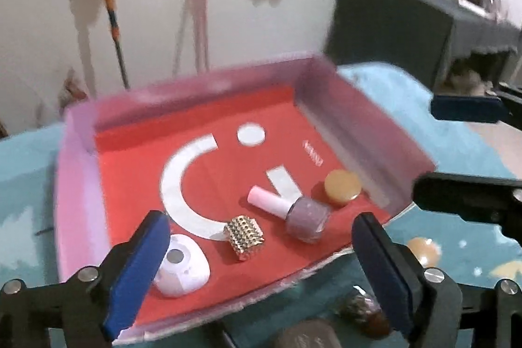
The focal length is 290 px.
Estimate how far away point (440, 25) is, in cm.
91.9
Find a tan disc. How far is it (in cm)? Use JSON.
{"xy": [342, 187], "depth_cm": 27.3}
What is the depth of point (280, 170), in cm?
30.7
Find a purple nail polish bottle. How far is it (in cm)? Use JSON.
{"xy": [306, 218], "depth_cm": 24.5}
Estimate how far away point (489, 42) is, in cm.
111.9
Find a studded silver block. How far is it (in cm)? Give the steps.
Pixel: (244, 237)
Endpoints: (233, 217), (254, 251)
Apparent span = sqrt((254 - 233)^2 + (251 - 217)^2) = 40 px
Actual span ≈ 3.3 cm
Distance from the camera = focal length * actual span / apparent span = 290 * 3.3 / 40 = 23.9 cm
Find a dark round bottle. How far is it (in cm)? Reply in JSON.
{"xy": [365, 309], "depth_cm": 18.2}
